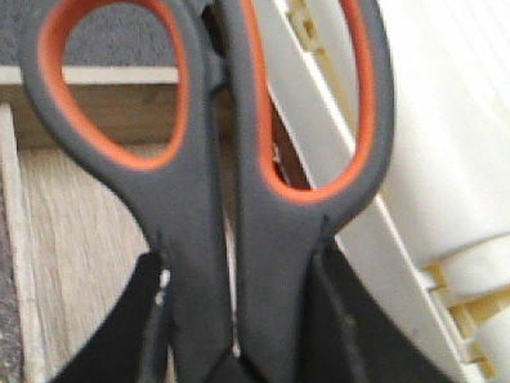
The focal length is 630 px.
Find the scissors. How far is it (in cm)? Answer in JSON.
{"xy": [170, 190], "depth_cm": 11.0}
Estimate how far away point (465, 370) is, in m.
0.176
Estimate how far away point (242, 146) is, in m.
0.114
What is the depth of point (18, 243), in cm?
22.9
